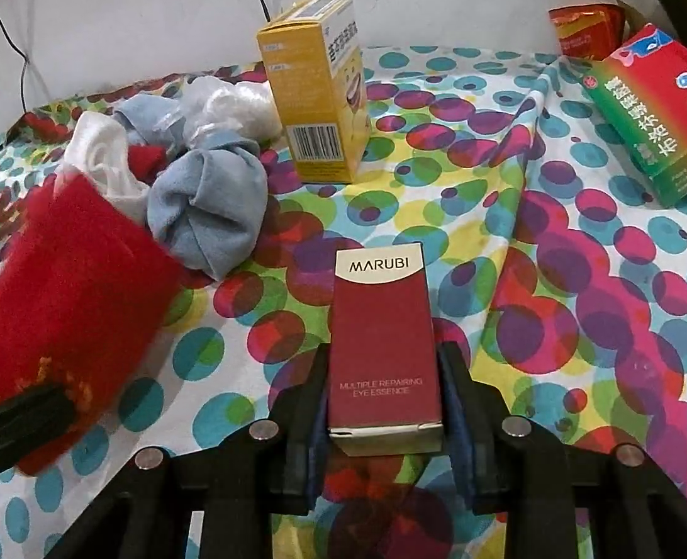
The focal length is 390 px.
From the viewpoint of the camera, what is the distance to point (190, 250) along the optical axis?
15.1 centimetres

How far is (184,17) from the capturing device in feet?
0.959

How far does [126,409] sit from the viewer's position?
139 mm

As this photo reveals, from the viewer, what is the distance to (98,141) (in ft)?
0.469

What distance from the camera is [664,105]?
134 millimetres

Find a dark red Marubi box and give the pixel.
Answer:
(384,333)

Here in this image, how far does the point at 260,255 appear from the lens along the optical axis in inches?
6.93

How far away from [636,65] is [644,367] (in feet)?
0.589

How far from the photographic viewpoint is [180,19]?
11.57 inches

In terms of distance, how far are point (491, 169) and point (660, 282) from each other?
0.095 meters

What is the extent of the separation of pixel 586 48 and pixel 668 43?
0.133 m

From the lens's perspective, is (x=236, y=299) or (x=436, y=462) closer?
(x=436, y=462)

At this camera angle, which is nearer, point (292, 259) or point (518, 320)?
point (518, 320)

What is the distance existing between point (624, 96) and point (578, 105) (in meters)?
0.052

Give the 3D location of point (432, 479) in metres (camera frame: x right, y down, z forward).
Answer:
(0.026, 0.062, 0.106)

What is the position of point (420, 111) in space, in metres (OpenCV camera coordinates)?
(0.048, -0.107, 0.227)

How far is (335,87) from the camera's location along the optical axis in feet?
0.500

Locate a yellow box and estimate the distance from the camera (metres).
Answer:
[316, 88], 0.153 metres

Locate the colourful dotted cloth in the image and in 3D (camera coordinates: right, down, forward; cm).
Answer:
[606,302], at (10.2, 1.1, 12.7)

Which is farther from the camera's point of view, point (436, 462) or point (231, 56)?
point (231, 56)
